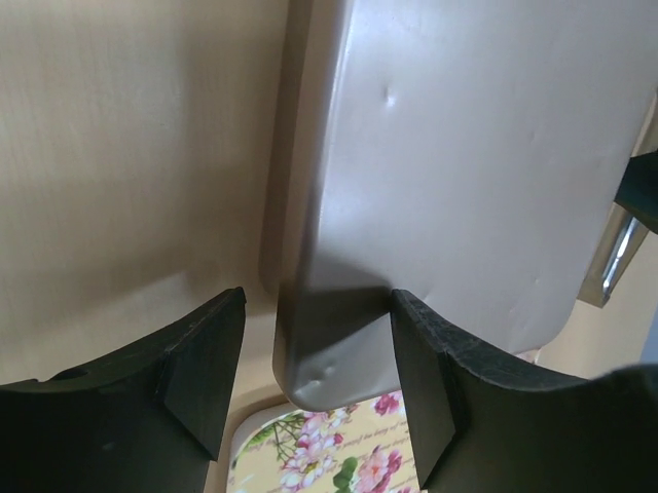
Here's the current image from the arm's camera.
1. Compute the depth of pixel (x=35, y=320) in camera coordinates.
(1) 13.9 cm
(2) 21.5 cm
1
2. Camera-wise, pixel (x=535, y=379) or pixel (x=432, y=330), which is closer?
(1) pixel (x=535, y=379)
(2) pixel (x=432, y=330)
1
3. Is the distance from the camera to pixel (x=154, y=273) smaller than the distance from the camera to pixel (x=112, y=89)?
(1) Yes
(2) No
2
